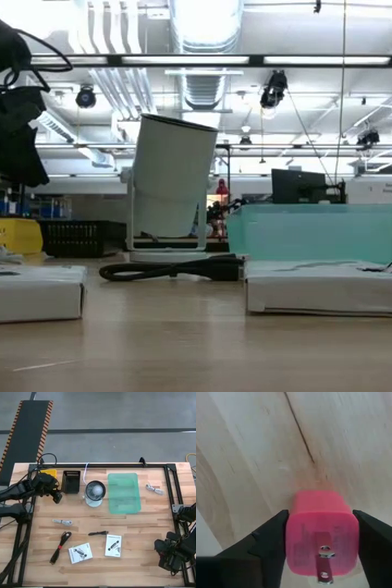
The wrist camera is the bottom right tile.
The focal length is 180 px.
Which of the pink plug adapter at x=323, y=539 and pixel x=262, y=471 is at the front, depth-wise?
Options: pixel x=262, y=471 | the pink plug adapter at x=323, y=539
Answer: the pink plug adapter at x=323, y=539
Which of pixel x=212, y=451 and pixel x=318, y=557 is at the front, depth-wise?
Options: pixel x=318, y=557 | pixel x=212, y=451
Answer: pixel x=318, y=557
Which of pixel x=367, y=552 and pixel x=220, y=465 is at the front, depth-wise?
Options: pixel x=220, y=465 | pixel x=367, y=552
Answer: pixel x=367, y=552
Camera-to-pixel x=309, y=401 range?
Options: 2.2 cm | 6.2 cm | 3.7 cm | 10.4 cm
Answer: 10.4 cm
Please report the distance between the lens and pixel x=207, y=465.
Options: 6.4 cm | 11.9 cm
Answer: 11.9 cm
